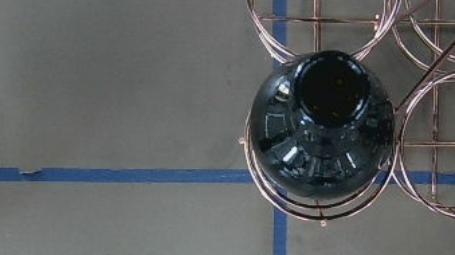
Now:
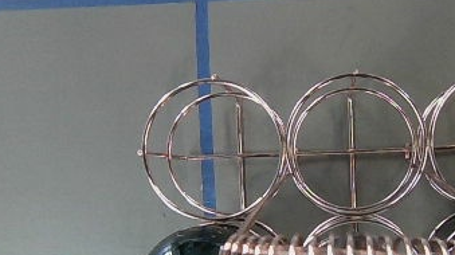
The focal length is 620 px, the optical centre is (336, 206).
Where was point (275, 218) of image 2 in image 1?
hidden
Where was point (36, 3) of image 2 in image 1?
out of view
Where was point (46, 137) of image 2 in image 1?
out of view
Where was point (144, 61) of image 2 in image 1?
out of view
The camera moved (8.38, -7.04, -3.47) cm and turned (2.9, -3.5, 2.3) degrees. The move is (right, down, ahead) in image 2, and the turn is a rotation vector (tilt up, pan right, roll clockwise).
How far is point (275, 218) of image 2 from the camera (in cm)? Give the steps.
Match in image 1: hidden, so can't triangulate
Depth by eye ≈ 49.1 cm
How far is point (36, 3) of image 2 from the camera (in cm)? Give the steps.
Match in image 1: out of view, so can't triangulate
Depth by eye ≈ 48.4 cm
